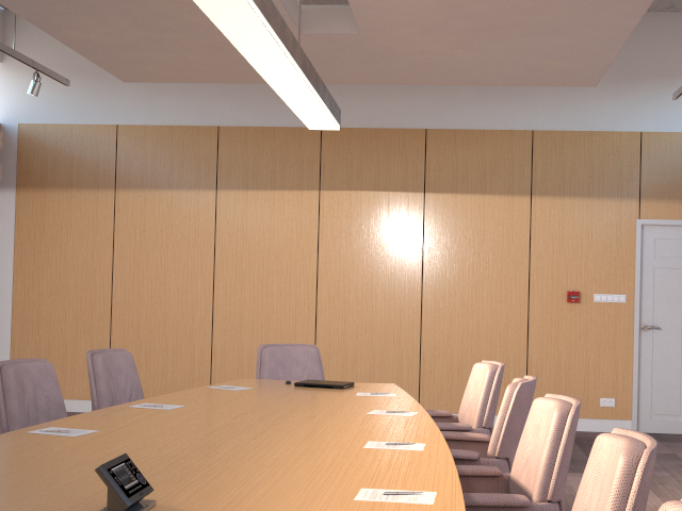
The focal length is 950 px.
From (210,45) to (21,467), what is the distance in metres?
4.36

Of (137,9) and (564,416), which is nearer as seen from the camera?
(564,416)

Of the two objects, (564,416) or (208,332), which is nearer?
(564,416)

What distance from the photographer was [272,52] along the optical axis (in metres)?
4.20

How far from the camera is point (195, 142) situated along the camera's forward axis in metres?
10.00

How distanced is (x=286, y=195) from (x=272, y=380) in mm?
3901

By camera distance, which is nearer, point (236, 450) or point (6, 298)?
point (236, 450)

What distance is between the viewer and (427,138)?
9.70 meters

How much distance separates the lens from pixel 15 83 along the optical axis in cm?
1027

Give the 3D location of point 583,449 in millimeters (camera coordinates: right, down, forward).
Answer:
(2150, 1725, 8264)

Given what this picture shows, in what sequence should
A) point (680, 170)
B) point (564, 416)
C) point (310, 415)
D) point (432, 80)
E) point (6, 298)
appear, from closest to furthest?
point (564, 416) < point (310, 415) < point (432, 80) < point (680, 170) < point (6, 298)

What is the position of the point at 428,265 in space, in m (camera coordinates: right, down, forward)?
(0.90, 0.10, 9.65)

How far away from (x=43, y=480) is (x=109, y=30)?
171 inches

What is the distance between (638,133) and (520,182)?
4.20 feet

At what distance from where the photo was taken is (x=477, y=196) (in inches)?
378

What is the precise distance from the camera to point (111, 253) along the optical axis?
33.0 ft

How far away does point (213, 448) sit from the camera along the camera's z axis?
355cm

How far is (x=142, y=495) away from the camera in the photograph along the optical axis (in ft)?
8.32

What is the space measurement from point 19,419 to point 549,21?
3.91 metres

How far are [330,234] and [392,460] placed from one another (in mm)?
6476

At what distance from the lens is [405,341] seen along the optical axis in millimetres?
9640

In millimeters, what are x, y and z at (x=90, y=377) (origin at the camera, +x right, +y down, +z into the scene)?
(-1477, 720, 5628)

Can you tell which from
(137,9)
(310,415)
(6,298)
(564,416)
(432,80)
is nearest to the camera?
(564,416)
